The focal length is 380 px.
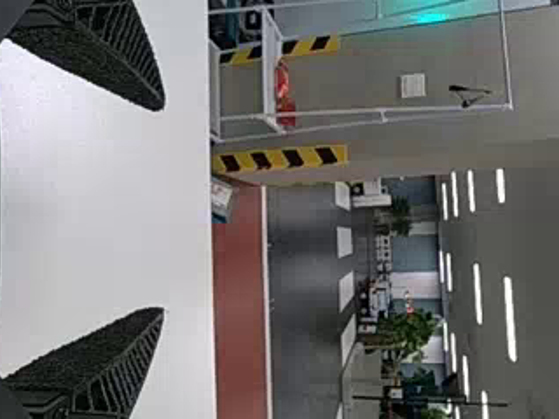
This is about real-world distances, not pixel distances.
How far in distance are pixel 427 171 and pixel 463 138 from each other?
0.63 metres

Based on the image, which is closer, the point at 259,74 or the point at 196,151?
the point at 196,151

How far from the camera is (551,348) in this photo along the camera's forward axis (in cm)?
401.3

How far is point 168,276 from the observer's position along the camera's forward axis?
1.374 ft

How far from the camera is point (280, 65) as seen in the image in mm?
1919

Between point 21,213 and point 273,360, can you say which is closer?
point 21,213

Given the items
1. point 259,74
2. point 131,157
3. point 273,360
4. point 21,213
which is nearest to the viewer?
point 21,213

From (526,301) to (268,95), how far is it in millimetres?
4839

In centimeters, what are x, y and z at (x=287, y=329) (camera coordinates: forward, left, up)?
(363.4, -8.5, -114.6)

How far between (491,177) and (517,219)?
141.9 cm

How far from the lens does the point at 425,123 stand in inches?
73.95

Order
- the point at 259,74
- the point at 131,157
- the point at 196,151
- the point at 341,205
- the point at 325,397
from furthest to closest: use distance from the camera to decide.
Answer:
the point at 341,205 → the point at 325,397 → the point at 259,74 → the point at 196,151 → the point at 131,157

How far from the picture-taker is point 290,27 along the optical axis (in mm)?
2174

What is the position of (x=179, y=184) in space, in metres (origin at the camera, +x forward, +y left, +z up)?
(0.445, 0.113, 0.029)

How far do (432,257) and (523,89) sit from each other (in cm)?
950.2

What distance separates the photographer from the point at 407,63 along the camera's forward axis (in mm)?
1935

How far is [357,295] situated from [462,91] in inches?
286.96

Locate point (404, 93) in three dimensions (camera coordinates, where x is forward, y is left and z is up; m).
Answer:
(1.917, -0.655, 0.608)

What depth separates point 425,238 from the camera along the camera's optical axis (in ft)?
34.56

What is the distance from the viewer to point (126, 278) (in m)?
0.36

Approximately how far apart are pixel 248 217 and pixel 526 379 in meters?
4.74

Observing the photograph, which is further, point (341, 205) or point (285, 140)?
point (341, 205)

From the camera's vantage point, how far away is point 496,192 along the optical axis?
5849 millimetres
